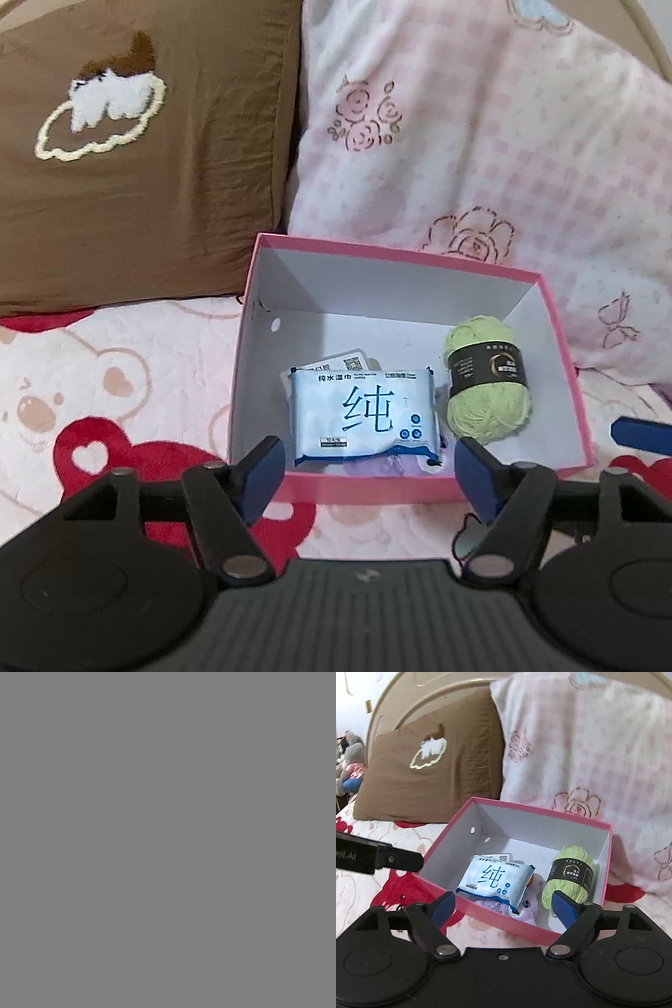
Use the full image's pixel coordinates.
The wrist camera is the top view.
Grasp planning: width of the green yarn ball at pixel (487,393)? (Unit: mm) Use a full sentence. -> From the image, the width of the green yarn ball at pixel (487,393) is estimated at 73mm.
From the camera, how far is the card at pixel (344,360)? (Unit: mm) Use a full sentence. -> The card at pixel (344,360) has a depth from the camera of 387mm.
